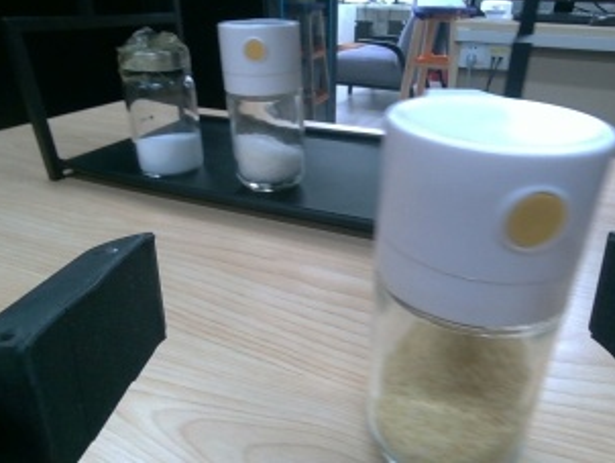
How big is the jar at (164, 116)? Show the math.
True span: about 12.1 cm
Endpoints: (149, 30), (174, 174)
Apparent span = sqrt((174 - 149)^2 + (174 - 30)^2) = 146 px
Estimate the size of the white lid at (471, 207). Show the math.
True span: about 5.2 cm
Endpoints: (381, 191), (587, 228)
Apparent span = sqrt((587 - 381)^2 + (228 - 191)^2) = 209 px
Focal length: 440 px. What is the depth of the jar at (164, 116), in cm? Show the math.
Distance from the camera = focal length * true span / apparent span = 440 * 12.1 / 146 = 36.5 cm
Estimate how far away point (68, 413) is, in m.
0.062
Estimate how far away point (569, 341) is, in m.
0.230
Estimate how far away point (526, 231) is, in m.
0.101
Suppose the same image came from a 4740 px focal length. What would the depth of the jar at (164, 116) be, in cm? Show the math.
Distance from the camera = focal length * true span / apparent span = 4740 * 12.1 / 146 = 392.8 cm
